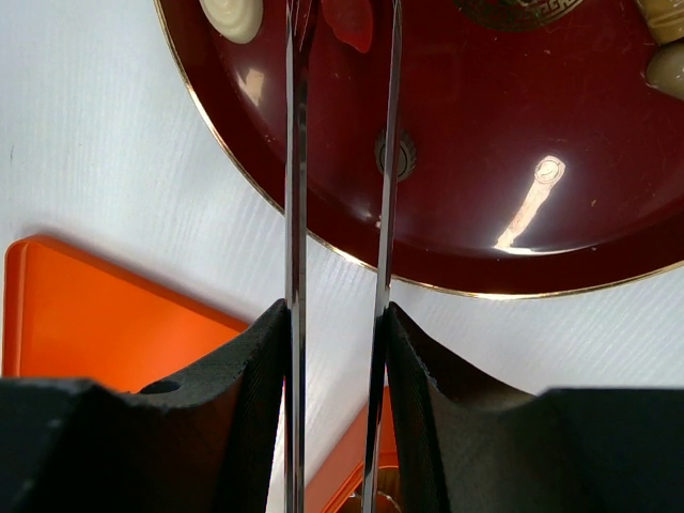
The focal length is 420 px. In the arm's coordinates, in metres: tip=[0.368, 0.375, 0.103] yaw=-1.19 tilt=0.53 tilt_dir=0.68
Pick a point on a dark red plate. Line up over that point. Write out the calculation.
Dark red plate: at (545, 187)
Going straight down, the gripper lands at: (358, 250)
Offset right in the picture ≈ 0.086 m
Offset up in the picture ≈ 0.031 m
Picture right, in the arm's axes = (cos(yaw), sin(yaw)) = (cos(-1.19), sin(-1.19)) = (0.372, -0.928)
Picture up, in the arm's axes = (-sin(yaw), cos(yaw)) = (0.928, 0.372)
Move = offset right * picture right + offset up * picture up = 0.086 * (0.372, -0.928) + 0.031 * (0.928, 0.372) = (0.061, -0.068) m
Goal = tip + move = (0.368, 0.375) + (0.061, -0.068) = (0.429, 0.307) m
Distance to move = sqrt(0.061^2 + (-0.068)^2) = 0.091 m
Lined up before the move (within 0.02 m)? 0.091 >= 0.02, so no
